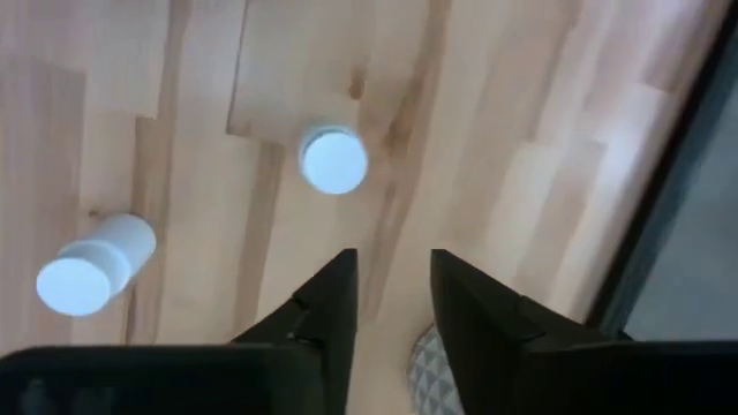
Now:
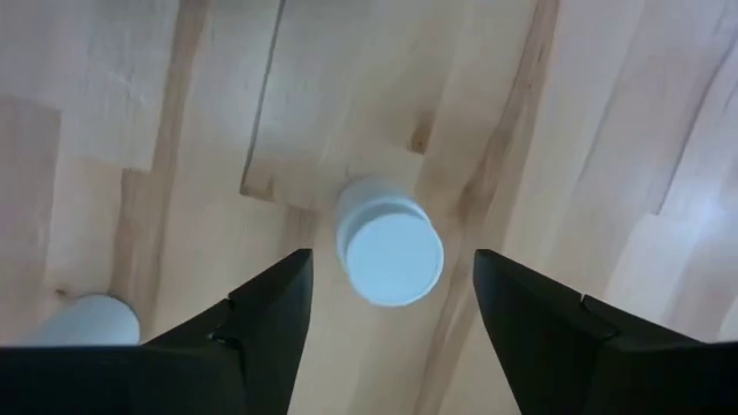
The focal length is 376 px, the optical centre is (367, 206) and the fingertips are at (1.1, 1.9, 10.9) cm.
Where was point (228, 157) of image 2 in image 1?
[215, 106]
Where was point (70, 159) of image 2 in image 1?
[95, 111]
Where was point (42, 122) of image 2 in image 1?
[70, 84]
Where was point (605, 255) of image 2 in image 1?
[495, 175]
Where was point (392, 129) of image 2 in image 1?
[335, 82]
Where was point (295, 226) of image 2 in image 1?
[268, 156]
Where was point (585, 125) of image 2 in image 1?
[476, 75]
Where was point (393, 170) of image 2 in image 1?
[338, 112]
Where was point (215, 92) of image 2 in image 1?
[203, 56]
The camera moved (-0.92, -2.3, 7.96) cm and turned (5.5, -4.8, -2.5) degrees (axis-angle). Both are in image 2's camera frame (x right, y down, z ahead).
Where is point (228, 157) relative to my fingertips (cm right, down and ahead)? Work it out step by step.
Same point in image 1: (215, 106)
Lens distortion: small
With the camera's turn undone = (215, 106) rotated by (-5.5, 4.8, 2.5) degrees = (257, 141)
Disparity in x = 257 - 228 = 29 px
Pixels from centre = 257 - 367 = -110 px
Depth = (focal length · move right - pixels from centre · move ahead) / disparity = (376 · (-0.92) - (-110) · 7.96) / 29 = (-345.92 - (-875.6)) / 29 = 529.68 / 29 = 18.3 cm
Right of the camera = (x - centre x) · depth / focal length = (228 - 367) · 18.3 / 376 = -6.8 cm
Down from the camera = (y - centre y) · depth / focal length = (157 - 206) · 18.3 / 376 = -2.4 cm
Offset = (right, down, depth) - fingertips = (-6.8, -2.4, 18.3) - (1.1, 1.9, 10.9) = (-7.9, -4.3, 7.4) cm
Between the fingers? no
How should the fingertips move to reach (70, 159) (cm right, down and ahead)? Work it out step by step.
Same point in image 1: (95, 111)
Lens distortion: small
With the camera's turn undone = (95, 111) rotated by (-5.5, 4.8, 2.5) degrees = (148, 142)
Disparity in x = 148 - 70 = 78 px
Pixels from centre = 148 - 367 = -219 px
Depth = (focal length · move right - pixels from centre · move ahead) / disparity = (376 · (-0.92) - (-219) · 7.96) / 78 = (-345.92 - (-1743.24)) / 78 = 1397.32 / 78 = 17.9 cm
Right of the camera = (x - centre x) · depth / focal length = (70 - 367) · 17.9 / 376 = -14.1 cm
Down from the camera = (y - centre y) · depth / focal length = (159 - 206) · 17.9 / 376 = -2.2 cm
Offset = (right, down, depth) - fingertips = (-14.1, -2.2, 17.9) - (1.1, 1.9, 10.9) = (-15.2, -4.1, 7.0) cm
Between the fingers? no
